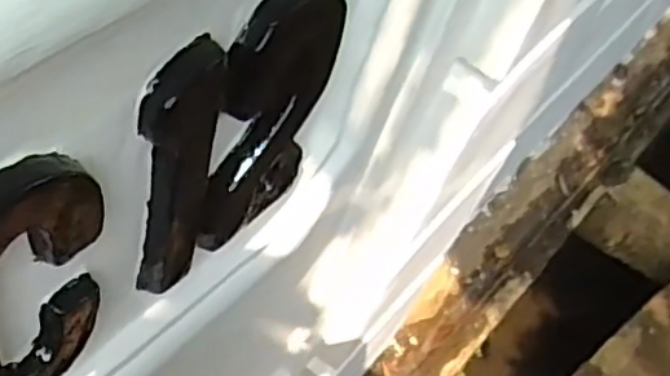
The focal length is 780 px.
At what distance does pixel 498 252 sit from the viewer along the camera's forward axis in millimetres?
1885

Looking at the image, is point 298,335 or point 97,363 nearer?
point 97,363

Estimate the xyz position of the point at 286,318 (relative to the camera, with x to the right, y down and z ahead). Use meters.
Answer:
(-0.063, 0.171, 1.019)

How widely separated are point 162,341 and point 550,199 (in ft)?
5.269

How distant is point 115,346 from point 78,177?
220mm

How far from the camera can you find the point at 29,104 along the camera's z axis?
1.011 feet

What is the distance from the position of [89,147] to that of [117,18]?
108 mm

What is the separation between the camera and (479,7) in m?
0.783

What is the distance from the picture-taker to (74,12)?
0.270 metres

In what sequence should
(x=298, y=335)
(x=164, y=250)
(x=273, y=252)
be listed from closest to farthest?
1. (x=164, y=250)
2. (x=273, y=252)
3. (x=298, y=335)

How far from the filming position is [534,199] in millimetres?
2035

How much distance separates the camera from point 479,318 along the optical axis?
1.782 m

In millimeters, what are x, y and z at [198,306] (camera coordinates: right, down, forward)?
(-108, 94, 609)

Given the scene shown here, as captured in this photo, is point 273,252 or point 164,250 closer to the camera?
point 164,250

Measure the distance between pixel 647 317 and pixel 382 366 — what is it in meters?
0.604

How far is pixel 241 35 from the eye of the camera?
443 millimetres

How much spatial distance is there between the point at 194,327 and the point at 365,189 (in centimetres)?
31.0

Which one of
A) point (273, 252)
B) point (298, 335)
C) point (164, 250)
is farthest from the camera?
point (298, 335)

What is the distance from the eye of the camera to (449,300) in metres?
1.788

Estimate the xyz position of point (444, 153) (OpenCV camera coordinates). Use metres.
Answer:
(0.111, -0.034, 0.880)

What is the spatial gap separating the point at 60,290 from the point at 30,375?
5.6 centimetres

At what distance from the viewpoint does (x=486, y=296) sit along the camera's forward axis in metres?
1.841
